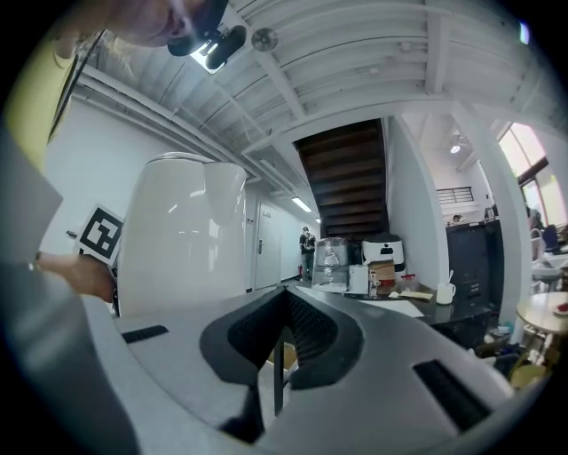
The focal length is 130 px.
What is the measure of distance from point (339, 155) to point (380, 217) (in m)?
1.532

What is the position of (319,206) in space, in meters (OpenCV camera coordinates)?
(0.678, -0.351, 2.665)

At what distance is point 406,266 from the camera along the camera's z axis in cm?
149.2

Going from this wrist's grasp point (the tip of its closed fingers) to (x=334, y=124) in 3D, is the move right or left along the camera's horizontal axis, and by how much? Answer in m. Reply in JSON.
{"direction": "right", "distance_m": 0.620}

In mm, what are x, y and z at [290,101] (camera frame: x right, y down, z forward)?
(56, -1376, 1200)

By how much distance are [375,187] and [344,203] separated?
2.071 ft

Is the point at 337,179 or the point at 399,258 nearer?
the point at 399,258

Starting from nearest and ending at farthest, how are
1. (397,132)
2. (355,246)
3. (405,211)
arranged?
(397,132) → (405,211) → (355,246)

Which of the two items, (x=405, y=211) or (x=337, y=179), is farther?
(x=337, y=179)

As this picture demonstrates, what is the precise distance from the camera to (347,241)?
200.9 centimetres

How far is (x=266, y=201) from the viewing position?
3492 mm

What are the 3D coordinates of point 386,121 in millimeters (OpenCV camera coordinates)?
(1412, -1437, 1330)

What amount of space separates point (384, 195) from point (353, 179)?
2.055ft

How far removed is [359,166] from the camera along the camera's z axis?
1.876 m

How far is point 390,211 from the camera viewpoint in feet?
7.510

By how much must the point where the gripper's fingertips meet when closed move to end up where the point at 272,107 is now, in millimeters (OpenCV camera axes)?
(-163, -1601, 1335)

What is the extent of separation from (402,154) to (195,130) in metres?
2.765

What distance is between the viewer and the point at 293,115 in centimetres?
155.5

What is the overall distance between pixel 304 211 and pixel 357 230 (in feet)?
8.492

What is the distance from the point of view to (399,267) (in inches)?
54.24

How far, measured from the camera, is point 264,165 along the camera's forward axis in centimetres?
236.5

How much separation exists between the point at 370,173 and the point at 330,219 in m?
1.279

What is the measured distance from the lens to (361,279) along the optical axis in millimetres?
1365

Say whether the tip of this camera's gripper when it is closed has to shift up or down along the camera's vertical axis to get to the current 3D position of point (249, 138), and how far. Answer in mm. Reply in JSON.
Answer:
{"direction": "up", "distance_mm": 1346}

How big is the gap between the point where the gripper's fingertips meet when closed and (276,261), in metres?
3.678

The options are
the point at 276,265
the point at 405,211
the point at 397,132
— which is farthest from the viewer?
the point at 276,265

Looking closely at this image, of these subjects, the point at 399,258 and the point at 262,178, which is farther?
the point at 262,178
